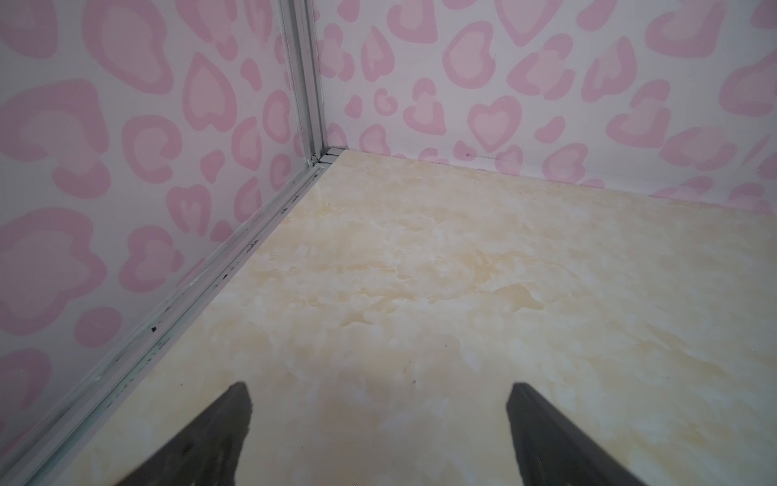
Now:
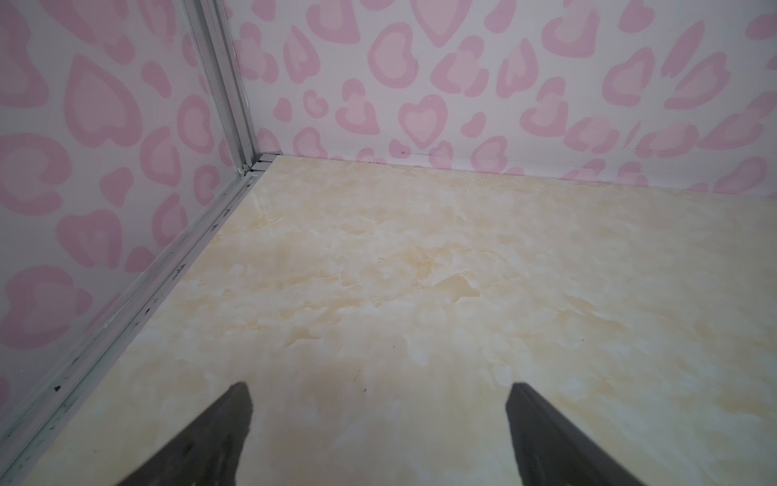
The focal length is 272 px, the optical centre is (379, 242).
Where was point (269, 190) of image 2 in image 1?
[335, 181]
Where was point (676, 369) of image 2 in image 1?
out of view
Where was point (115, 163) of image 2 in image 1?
[213, 145]
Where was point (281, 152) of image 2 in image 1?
[347, 147]
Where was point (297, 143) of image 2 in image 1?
[363, 139]
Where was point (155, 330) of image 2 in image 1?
[231, 293]
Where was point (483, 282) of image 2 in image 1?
[548, 295]
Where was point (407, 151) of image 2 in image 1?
[472, 153]
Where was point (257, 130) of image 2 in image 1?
[329, 125]
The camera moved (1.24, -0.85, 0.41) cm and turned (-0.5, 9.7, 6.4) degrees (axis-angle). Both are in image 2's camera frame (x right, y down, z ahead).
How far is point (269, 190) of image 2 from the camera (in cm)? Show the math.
Same point in image 1: (335, 181)
Lens distortion: small
Corrected for the turn = (335, 181) rotated by (0.5, -9.7, -6.4) degrees = (279, 184)
Disparity in x = 279 − 269 = 10 px
Pixels from centre = 279 − 379 = -100 px
Depth = (focal length × move right − pixels from centre × move ahead) / disparity = (272 × 1.24 − (-100) × 0.41) / 10 = (337.28 − (-41)) / 10 = 378.28 / 10 = 37.8 cm
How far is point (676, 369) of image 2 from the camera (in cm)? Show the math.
Same point in image 1: out of view, so can't triangulate
Depth ≈ 21.5 cm
